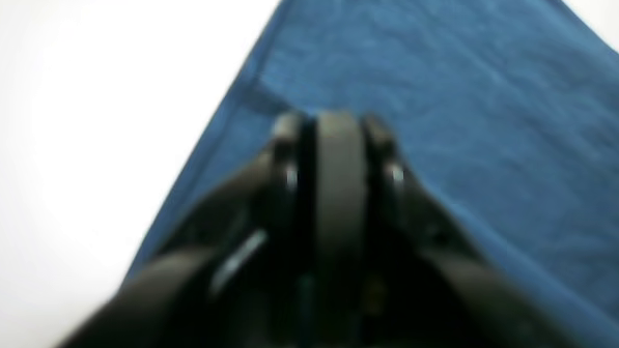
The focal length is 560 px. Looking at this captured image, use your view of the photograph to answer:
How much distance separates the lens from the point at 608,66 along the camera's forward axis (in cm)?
40.0

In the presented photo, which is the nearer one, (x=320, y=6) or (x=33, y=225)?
(x=33, y=225)

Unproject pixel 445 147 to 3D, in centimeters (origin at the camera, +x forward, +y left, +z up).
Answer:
(30.3, -7.3, 1.4)

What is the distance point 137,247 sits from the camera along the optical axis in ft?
0.712

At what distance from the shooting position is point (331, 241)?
0.098 m

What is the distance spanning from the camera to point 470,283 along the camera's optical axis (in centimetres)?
7.5

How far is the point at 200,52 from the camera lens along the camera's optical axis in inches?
10.03

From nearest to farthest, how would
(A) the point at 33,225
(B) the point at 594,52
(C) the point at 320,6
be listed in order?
(A) the point at 33,225, (C) the point at 320,6, (B) the point at 594,52

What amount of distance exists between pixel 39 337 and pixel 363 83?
0.607ft

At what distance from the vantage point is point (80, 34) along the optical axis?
231 millimetres

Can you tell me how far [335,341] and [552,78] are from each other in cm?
31.5

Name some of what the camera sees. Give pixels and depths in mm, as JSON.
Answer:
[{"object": "cloth", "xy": [525, 116], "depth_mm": 340}]

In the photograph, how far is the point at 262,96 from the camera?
25.9 centimetres

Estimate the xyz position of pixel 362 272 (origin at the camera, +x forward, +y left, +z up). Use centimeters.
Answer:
(9.9, -0.9, -1.8)

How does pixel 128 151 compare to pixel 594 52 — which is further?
pixel 594 52

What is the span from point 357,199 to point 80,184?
15.0 cm

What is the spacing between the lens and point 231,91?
0.837 feet
